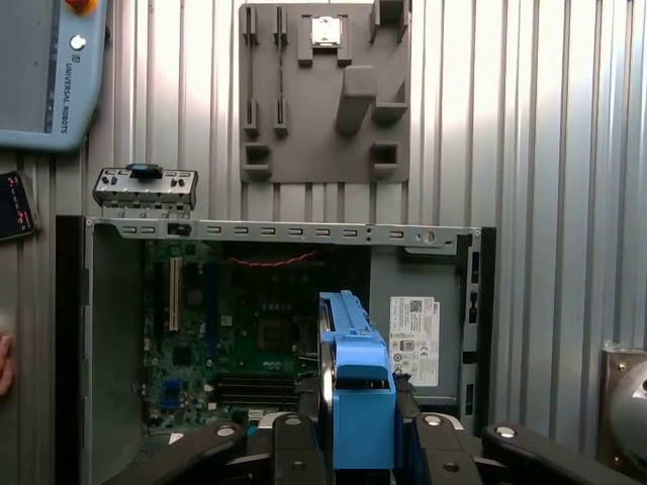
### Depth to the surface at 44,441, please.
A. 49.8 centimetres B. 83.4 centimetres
A.

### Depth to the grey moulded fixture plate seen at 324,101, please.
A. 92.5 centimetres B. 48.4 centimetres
B.

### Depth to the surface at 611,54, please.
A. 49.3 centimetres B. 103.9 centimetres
A.

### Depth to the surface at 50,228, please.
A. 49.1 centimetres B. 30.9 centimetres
A.

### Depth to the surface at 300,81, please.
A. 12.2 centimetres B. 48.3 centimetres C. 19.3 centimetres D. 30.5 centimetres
B.

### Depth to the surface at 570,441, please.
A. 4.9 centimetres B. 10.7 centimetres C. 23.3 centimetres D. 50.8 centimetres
D.

